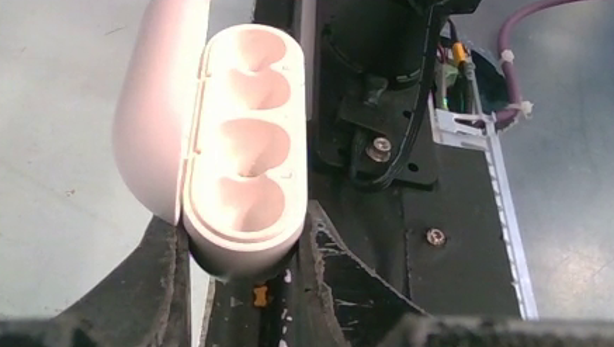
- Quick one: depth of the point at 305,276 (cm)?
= 9.7
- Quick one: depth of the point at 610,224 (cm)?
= 36.6
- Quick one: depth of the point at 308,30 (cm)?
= 39.5
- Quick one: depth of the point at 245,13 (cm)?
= 39.6
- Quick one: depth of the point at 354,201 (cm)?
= 31.9
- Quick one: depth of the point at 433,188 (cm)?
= 33.9
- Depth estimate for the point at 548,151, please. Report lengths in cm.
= 39.2
